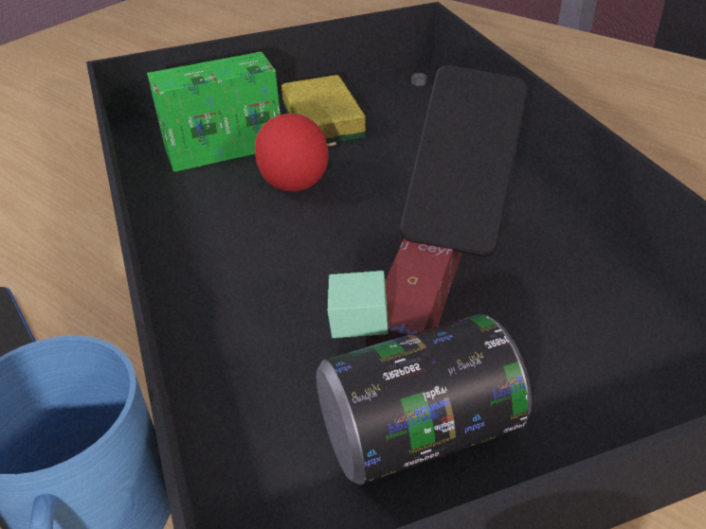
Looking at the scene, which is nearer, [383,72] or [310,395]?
[310,395]

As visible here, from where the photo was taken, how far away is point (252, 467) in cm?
42.8

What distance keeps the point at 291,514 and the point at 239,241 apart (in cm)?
26.5

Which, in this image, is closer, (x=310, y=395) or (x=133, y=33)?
(x=310, y=395)

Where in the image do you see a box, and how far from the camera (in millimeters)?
(214,108), 666 millimeters

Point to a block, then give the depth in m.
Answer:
[357,304], 0.439 m

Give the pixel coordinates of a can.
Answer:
(423, 396)

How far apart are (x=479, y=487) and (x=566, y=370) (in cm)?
11.4

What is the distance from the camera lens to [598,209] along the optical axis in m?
0.619

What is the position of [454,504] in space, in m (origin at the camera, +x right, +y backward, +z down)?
(0.059, -0.405, 0.139)

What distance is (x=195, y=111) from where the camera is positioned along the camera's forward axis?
0.661 m

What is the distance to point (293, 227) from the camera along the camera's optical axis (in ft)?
2.017

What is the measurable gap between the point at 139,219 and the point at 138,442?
0.314 m

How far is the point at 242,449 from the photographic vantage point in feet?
1.440

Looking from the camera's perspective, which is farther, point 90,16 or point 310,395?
point 90,16

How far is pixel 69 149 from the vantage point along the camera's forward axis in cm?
73.9

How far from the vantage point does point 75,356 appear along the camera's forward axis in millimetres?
393

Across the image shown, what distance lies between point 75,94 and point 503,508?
721 millimetres

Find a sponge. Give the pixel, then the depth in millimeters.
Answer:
[326,107], 729 millimeters

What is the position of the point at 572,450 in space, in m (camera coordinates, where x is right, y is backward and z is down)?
(0.135, -0.430, 0.115)

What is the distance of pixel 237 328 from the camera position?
52.1cm
